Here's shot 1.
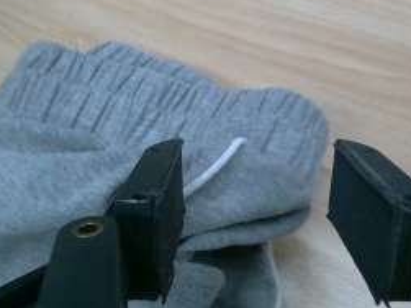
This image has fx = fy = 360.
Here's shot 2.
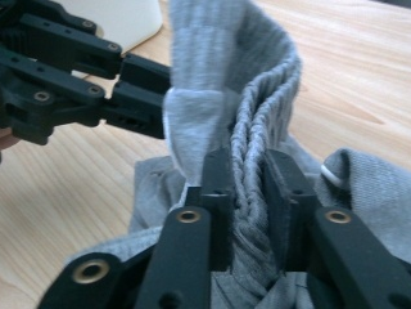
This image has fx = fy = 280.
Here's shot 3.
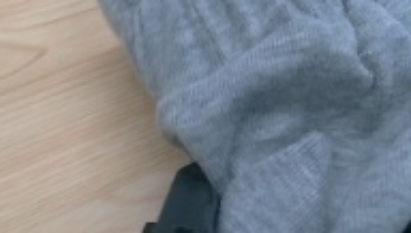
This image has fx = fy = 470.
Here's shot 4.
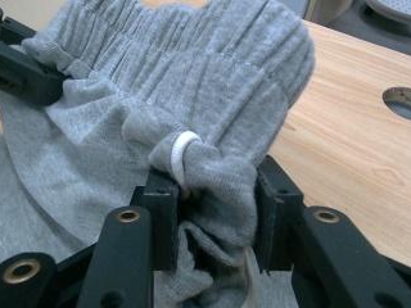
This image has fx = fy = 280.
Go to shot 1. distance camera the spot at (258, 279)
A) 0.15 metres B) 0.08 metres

A

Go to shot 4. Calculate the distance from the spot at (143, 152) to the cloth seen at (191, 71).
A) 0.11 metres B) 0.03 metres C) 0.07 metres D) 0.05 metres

B

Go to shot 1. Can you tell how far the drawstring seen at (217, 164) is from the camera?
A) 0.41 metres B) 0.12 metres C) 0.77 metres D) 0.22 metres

B

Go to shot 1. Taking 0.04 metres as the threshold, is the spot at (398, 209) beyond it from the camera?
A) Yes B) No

A

